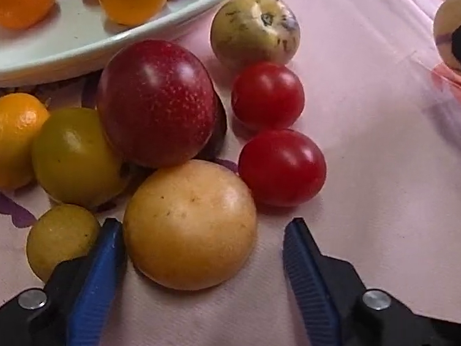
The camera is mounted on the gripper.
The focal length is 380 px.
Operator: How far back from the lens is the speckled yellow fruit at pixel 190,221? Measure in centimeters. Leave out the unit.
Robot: 10.5
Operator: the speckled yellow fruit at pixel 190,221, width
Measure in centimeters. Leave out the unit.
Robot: 4.1
